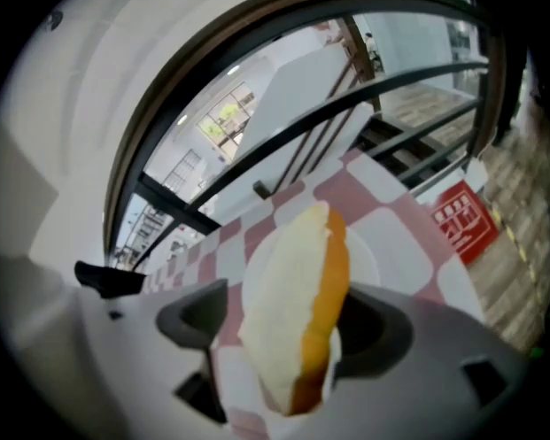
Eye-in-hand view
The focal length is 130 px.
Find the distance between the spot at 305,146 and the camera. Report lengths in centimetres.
165.2 cm

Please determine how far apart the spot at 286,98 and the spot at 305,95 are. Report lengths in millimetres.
221 mm

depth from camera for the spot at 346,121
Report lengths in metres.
1.360 m

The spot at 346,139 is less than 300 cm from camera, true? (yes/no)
yes

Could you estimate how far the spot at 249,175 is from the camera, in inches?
81.2 in

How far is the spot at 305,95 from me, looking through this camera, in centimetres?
117.1 cm

